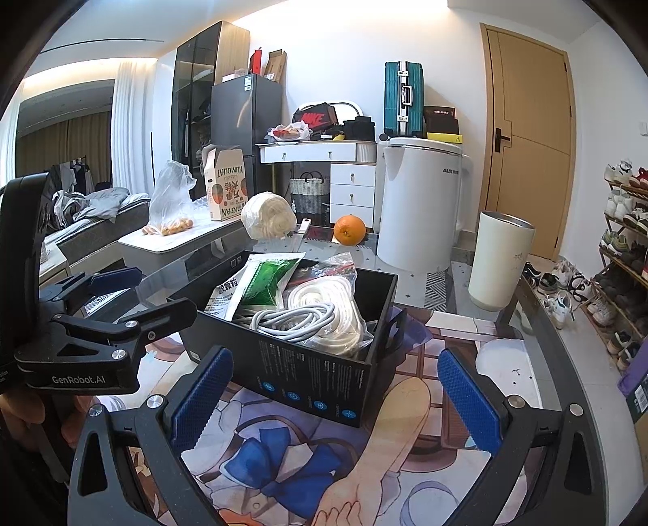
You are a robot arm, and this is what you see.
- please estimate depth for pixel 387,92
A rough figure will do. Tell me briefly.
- Pixel 387,92 sits 132 cm from the camera.
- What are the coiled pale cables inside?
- The coiled cables are inside a black box on the table.
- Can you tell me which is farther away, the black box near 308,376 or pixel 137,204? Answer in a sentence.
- Out of the black box near 308,376 and pixel 137,204, the one further from the camera is pixel 137,204.
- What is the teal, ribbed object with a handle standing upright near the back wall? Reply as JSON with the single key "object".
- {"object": "suitcase"}
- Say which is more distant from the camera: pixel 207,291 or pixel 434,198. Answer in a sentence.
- Ranking pixel 207,291 and pixel 434,198 by depth, the farther comes out as pixel 434,198.
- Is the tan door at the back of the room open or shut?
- The tan door is shut.
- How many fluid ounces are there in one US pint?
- 16 fluid ounces
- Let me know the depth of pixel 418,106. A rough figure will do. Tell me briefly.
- Pixel 418,106 lies at roughly 132 cm from the camera.
